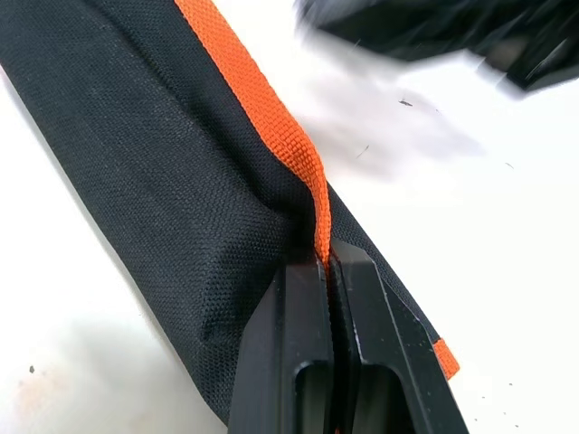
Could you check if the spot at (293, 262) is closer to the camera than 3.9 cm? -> no
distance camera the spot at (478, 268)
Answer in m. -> That's 0.134 m.
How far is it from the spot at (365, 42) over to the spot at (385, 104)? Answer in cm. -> Looks like 8.8 cm.
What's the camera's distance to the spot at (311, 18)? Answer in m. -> That's 0.084 m.
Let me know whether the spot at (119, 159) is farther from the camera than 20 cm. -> no
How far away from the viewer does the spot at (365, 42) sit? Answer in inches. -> About 3.4 in from the camera.
